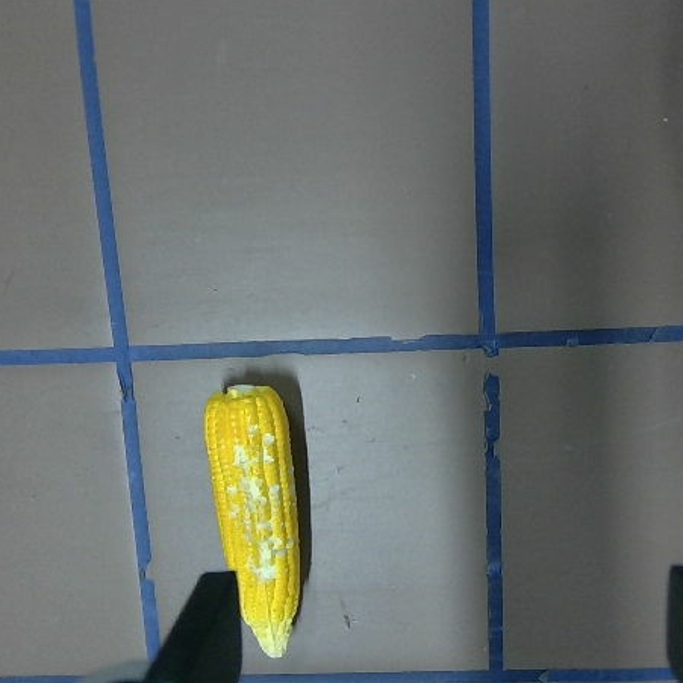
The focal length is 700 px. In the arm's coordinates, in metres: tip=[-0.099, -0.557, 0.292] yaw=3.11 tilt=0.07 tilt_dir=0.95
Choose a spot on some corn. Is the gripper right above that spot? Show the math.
Corn: at (256, 521)
Going straight down, the gripper lands at: (430, 350)
Error right in the picture ≈ -0.104 m
Error up in the picture ≈ -0.095 m
Picture right, in the arm's axes = (cos(yaw), sin(yaw)) = (cos(3.11), sin(3.11)) = (-1.000, 0.032)
Picture up, in the arm's axes = (-sin(yaw), cos(yaw)) = (-0.032, -1.000)
Move = error right · picture right + error up · picture up = -0.104 · (-1.000, 0.032) + (-0.095) · (-0.032, -1.000) = (0.107, 0.092) m
Target = tip + move = (-0.099, -0.557) + (0.107, 0.092) = (0.008, -0.465) m
Distance to move = √(0.107² + 0.092²) = 0.141 m
Lined up (within 0.02 m)? 0.141 ≥ 0.02, so no
